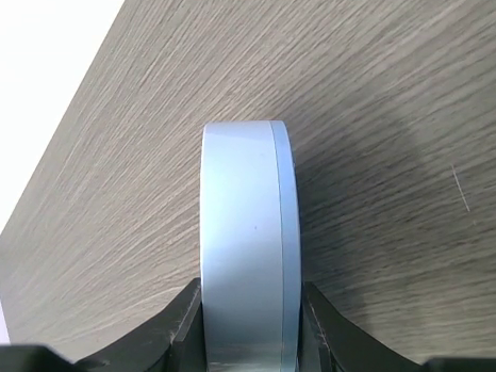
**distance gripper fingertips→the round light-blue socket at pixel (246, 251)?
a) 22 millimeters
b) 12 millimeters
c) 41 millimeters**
c

